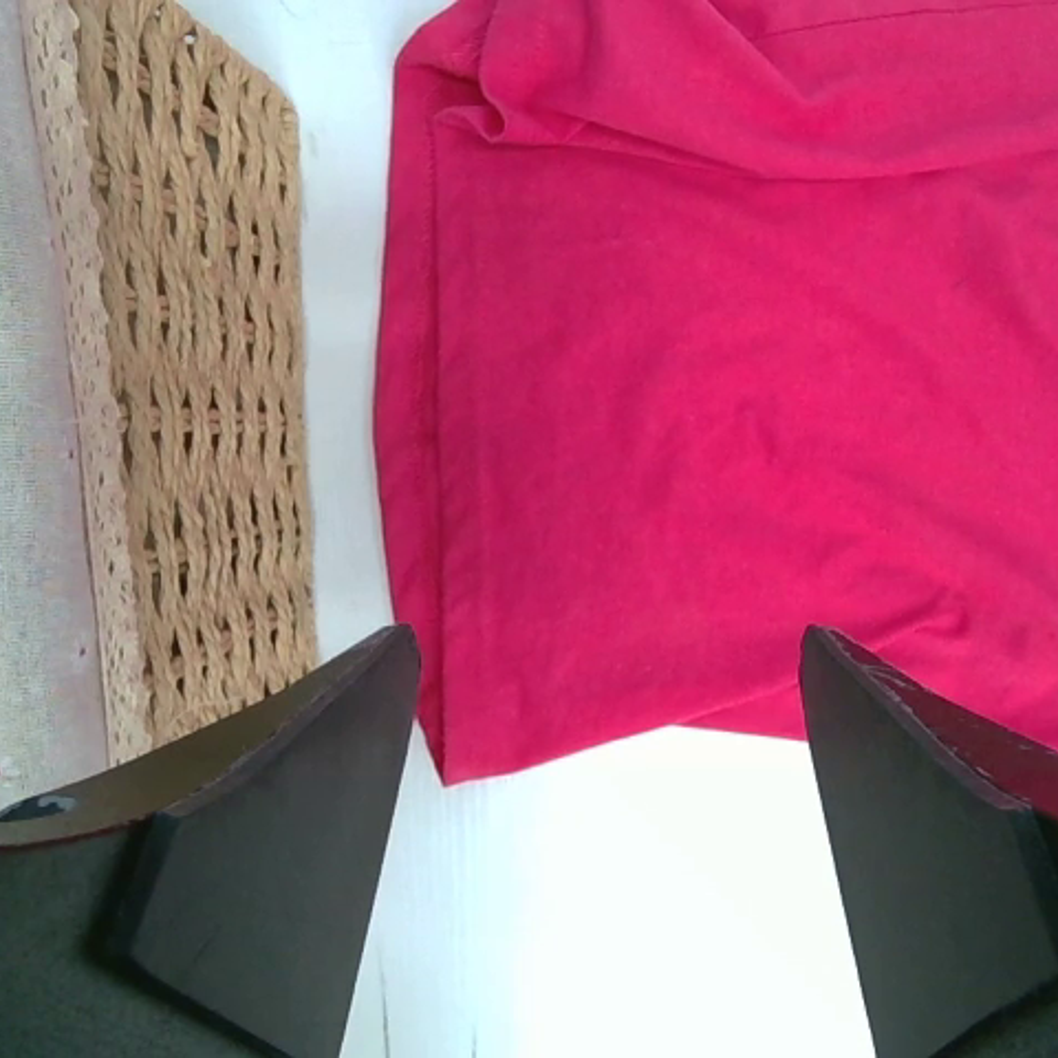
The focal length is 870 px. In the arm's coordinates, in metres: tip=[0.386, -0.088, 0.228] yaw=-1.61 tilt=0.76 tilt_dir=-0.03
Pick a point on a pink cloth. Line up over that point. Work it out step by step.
Pink cloth: pixel (887, 320)
Spot straight below the gripper: (617, 522)
Error right in the image ≈ 0.108 m
Error up in the image ≈ 0.081 m
Image right, in the arm's axes = (cos(yaw), sin(yaw)) = (cos(-1.61), sin(-1.61)) = (-0.039, -0.999)
Image up, in the arm's axes = (-sin(yaw), cos(yaw)) = (0.999, -0.039)
Move = error right × image right + error up × image up = 0.108 × (-0.039, -0.999) + 0.081 × (0.999, -0.039) = (0.077, -0.111) m
New position = tip + move = (0.386, -0.088) + (0.077, -0.111) = (0.463, -0.199) m
Length of the move = √(0.077² + (-0.111)²) = 0.135 m
Lined up before the move (within 0.02 m)? 0.135 ≥ 0.02, so no
